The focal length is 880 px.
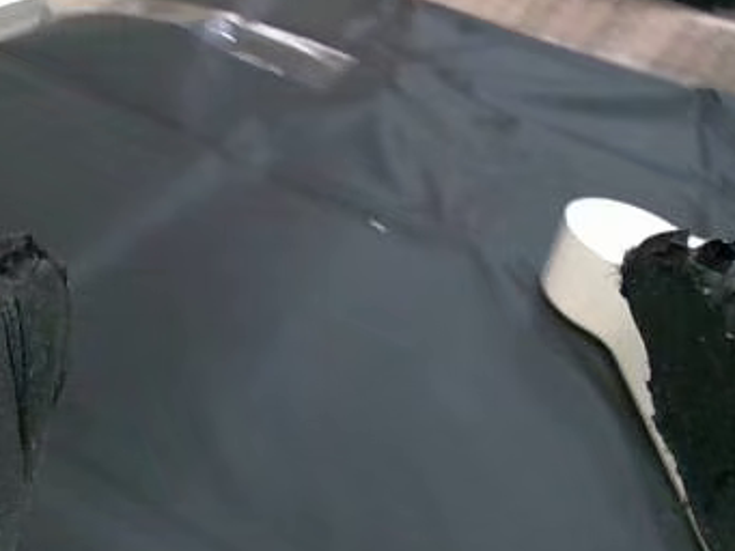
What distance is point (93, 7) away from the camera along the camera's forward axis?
1.650 feet

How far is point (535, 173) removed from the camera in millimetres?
474

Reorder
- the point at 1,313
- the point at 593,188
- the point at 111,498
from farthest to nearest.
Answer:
the point at 593,188
the point at 111,498
the point at 1,313

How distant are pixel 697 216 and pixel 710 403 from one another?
41.7 centimetres

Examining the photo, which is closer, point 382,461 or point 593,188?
point 382,461

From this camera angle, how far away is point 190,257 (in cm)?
33.3

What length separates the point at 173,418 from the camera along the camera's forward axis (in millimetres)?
265

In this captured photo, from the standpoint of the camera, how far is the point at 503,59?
623 mm

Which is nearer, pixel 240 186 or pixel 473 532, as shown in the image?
pixel 473 532

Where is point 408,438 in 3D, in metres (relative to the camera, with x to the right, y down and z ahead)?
(0.012, 0.051, 0.288)

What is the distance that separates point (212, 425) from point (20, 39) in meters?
0.282

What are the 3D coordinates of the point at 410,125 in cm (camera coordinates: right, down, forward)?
(2.4, -8.3, 48.3)

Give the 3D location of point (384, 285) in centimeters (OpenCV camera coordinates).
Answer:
(0.6, 0.3, 35.2)

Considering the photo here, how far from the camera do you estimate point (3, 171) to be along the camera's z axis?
34.3 cm

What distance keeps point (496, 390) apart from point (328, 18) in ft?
1.179

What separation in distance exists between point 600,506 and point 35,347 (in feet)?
0.762

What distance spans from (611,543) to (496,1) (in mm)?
824

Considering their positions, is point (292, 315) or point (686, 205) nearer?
point (292, 315)

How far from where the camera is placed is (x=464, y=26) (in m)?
0.665

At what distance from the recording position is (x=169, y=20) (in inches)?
20.27

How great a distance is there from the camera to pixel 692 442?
9.7 centimetres

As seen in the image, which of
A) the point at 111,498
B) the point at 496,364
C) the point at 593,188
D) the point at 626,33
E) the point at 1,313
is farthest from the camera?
the point at 626,33

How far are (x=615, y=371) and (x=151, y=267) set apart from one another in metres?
0.179
